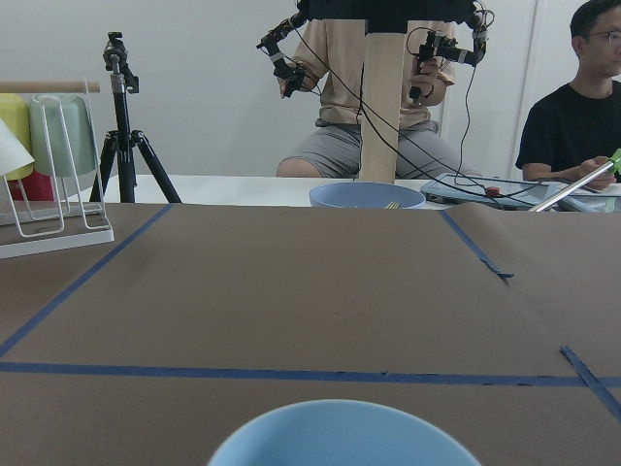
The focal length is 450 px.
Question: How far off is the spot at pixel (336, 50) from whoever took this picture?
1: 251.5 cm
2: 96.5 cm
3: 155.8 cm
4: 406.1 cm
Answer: 3: 155.8 cm

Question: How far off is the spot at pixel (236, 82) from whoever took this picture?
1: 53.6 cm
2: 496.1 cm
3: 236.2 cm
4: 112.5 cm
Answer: 3: 236.2 cm

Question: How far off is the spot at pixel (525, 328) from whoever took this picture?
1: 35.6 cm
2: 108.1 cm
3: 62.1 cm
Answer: 1: 35.6 cm

